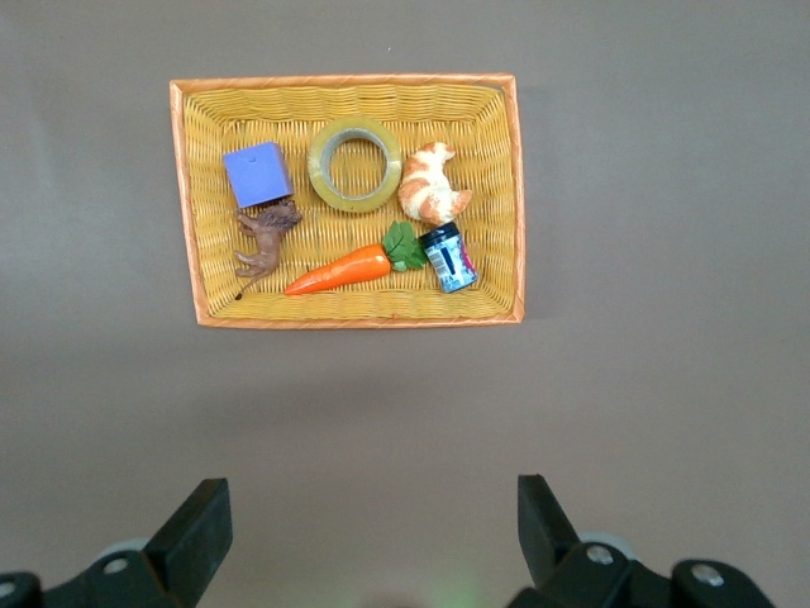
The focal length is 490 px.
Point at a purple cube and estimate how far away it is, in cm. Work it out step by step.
Position in the image: (257, 170)
Edges: (251, 147), (265, 201)
Span in pixels = sqrt((265 - 251)^2 + (201 - 147)^2) = 56 px
Real span: about 6.2 cm
Depth = focal length * real span / span in pixels = 490 * 6.2 / 56 = 54.2 cm
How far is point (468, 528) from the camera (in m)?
0.682
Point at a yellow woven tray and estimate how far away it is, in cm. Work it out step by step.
Position in the image: (465, 110)
Edges: (181, 204), (522, 198)
Span in pixels = sqrt((522 - 181)^2 + (204 - 198)^2) = 341 px
Real span: about 39.5 cm
Depth = focal length * real span / span in pixels = 490 * 39.5 / 341 = 56.8 cm
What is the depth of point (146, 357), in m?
0.653
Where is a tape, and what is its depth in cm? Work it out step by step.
Position in the image: (352, 127)
Edges: (355, 117), (355, 212)
Span in pixels = 212 - 117 = 95 px
Real span: about 10.9 cm
Depth = focal length * real span / span in pixels = 490 * 10.9 / 95 = 56.2 cm
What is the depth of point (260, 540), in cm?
68.3
